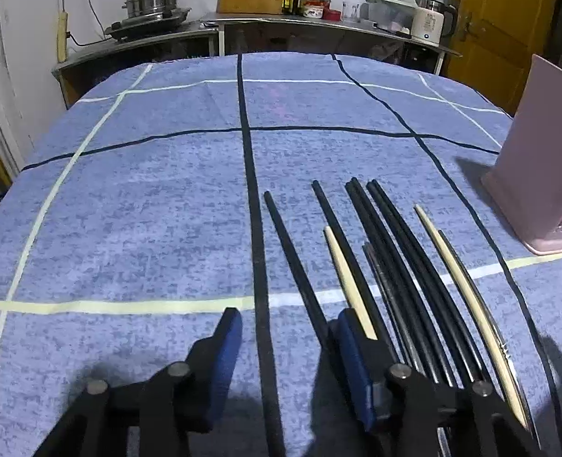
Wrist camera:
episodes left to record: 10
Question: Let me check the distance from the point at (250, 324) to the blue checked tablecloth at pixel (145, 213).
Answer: approximately 9.8 cm

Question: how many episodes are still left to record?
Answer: There are 10 episodes left to record.

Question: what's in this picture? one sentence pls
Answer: A black gripper reaches over a blue cloth with dark and pale lines, where a row of black and cream-coloured sticks is laid out.

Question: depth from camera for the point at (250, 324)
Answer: approximately 12.2 cm

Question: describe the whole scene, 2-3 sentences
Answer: A table covered with a blue cloth crossed by dark and pale lines has several black and cream sticks lying side by side on it. Black gripper fingers come in from the bottom, and part of a pinkish container stands at the right edge. Behind the table is a counter with a pot, a kettle and other kitchen items.

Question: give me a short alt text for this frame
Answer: Black and cream sticks on a blue cloth in front of a robot gripper.

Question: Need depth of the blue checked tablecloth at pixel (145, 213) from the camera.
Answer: approximately 16.3 cm

